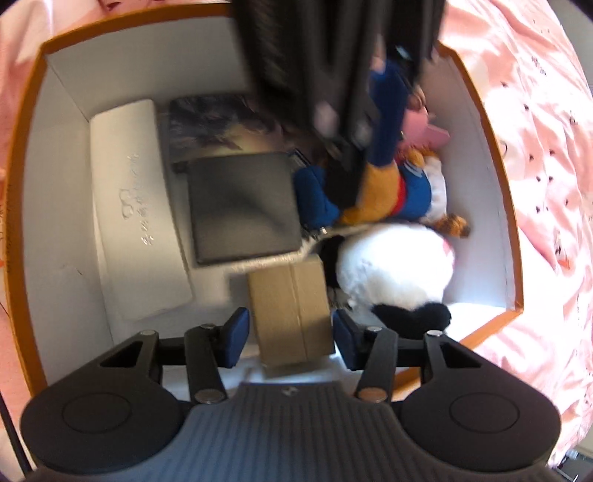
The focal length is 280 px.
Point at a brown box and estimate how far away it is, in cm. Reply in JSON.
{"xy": [289, 297], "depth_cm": 14.3}
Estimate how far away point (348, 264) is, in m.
0.19
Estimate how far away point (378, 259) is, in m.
0.18
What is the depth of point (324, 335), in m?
0.14
